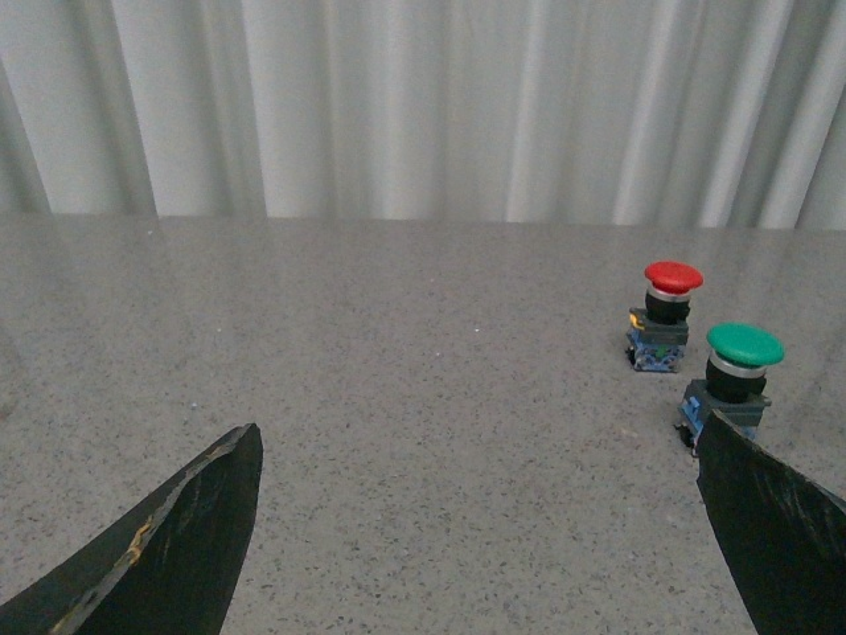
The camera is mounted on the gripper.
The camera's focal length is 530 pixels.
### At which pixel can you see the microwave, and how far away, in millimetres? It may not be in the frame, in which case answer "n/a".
n/a

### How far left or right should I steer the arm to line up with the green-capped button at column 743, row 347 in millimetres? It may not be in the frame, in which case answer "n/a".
right 165

